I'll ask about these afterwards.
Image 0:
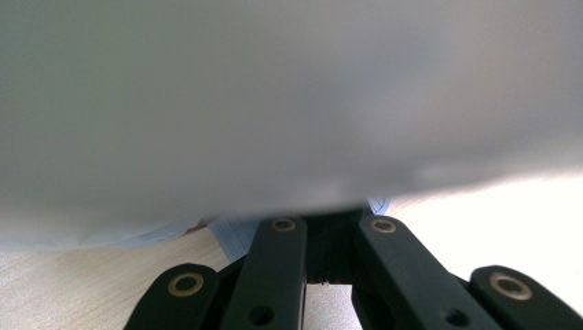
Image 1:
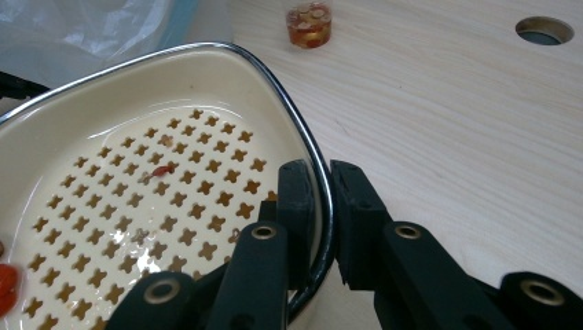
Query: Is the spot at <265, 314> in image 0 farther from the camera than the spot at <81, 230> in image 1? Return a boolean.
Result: False
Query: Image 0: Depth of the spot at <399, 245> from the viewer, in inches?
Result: 2.7
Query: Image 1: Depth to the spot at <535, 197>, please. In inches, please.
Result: 8.4
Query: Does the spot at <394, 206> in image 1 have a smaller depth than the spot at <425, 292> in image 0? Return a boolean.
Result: False
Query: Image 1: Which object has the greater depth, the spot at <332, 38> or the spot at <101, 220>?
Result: spot at <332, 38>
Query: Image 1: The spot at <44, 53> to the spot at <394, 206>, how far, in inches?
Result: 11.4
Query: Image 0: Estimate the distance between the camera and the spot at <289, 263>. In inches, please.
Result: 2.5
